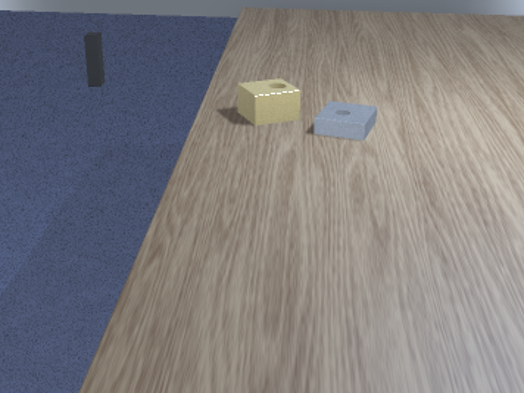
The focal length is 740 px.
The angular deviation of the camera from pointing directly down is 65°.
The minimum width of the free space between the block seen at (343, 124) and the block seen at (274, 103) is 34mm.
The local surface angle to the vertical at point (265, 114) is 0°.
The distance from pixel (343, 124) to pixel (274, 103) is 104mm.
